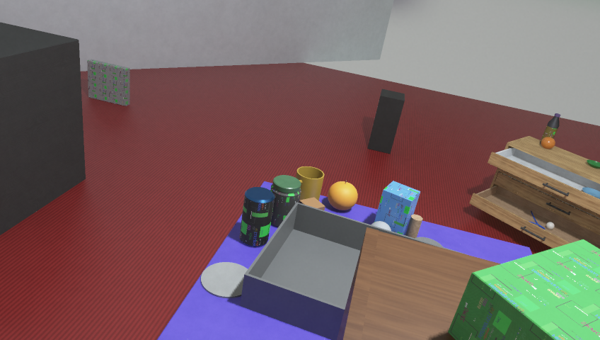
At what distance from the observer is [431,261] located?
1.564ft

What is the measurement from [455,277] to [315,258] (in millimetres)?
586

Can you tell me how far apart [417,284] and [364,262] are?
55 mm

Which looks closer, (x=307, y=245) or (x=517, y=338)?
(x=517, y=338)

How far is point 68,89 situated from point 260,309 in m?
1.663

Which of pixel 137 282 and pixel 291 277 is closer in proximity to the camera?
pixel 291 277

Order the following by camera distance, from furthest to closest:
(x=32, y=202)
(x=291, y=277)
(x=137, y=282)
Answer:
(x=32, y=202) → (x=137, y=282) → (x=291, y=277)

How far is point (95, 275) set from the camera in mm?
1749

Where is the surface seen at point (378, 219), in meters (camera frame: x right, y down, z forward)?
(0.195, 0.123, 1.147)

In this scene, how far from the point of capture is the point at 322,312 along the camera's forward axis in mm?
805

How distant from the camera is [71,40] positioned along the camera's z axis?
79.34 inches

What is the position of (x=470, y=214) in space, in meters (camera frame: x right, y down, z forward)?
(0.994, 0.262, 2.686)

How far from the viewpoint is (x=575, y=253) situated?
1.348 ft

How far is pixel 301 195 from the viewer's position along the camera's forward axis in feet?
3.971

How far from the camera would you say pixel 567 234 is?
2.446 meters

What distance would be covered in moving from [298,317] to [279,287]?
0.068m

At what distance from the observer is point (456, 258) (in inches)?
19.25
